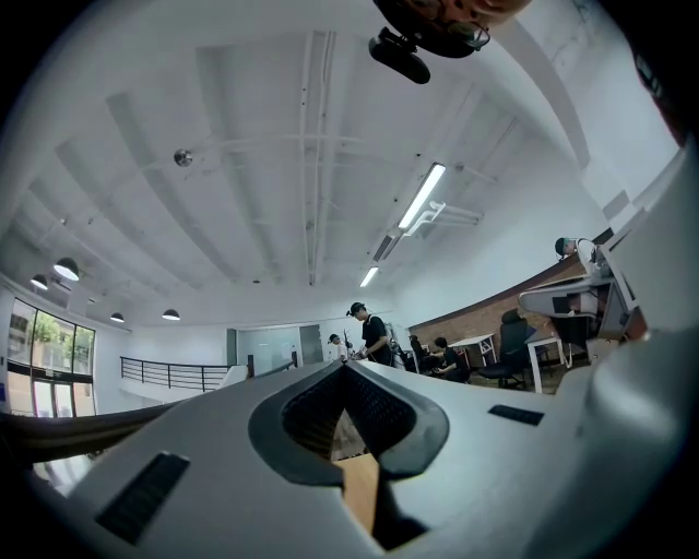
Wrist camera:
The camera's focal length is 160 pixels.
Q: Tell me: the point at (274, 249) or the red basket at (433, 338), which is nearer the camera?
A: I don't see a red basket.
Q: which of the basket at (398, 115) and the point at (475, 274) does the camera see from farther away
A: No basket in view, so I can't say.
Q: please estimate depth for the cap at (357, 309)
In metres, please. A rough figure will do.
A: Close to 2.2 m.
